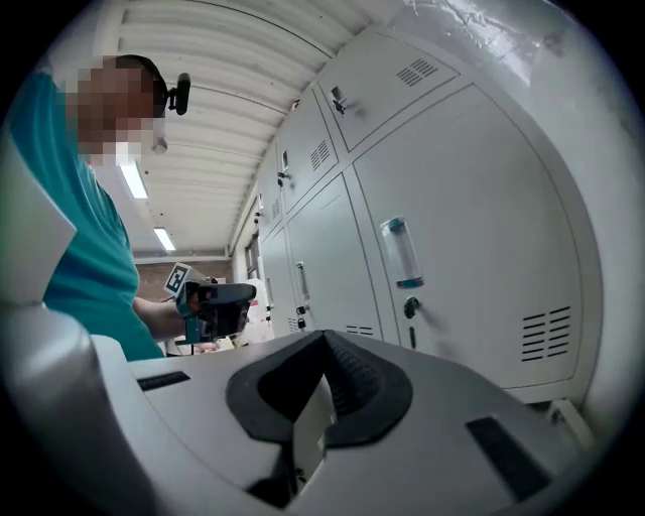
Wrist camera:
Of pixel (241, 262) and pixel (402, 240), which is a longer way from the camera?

Pixel (241, 262)

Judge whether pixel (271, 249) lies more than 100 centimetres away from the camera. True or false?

False

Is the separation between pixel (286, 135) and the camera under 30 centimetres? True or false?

False

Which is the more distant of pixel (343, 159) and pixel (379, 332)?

Pixel (343, 159)

